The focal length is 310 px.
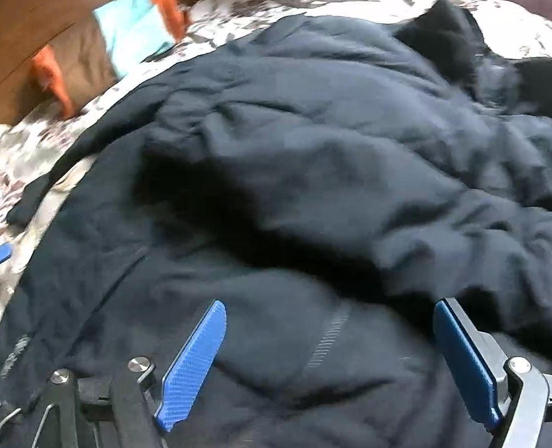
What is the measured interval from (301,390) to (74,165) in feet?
0.950

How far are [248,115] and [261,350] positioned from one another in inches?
6.27

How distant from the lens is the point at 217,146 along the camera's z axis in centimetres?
20.0

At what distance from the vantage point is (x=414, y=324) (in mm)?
131

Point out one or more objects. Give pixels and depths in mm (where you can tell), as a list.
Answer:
- big dark padded jacket [374, 163]: 184 mm
- wooden headboard [27, 10]
- bed [519, 13]: 399 mm

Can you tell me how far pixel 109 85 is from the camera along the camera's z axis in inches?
26.03

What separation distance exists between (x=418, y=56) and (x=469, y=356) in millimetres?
299

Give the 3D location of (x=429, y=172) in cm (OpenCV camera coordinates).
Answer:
(10.2, -3.5, 18.2)

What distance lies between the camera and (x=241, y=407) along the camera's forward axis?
0.119 m

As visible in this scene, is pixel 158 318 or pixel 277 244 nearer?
pixel 158 318

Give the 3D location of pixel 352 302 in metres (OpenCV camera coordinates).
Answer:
(0.037, 0.039, 0.143)

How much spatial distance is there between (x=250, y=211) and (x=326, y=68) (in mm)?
150

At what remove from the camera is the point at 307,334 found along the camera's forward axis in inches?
5.26

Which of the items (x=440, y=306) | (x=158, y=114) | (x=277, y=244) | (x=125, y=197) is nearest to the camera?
(x=440, y=306)

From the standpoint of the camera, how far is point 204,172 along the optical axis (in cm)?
19.2

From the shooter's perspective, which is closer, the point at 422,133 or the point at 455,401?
the point at 455,401

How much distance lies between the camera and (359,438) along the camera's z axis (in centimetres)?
10.3

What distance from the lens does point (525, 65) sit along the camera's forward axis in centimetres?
21.1
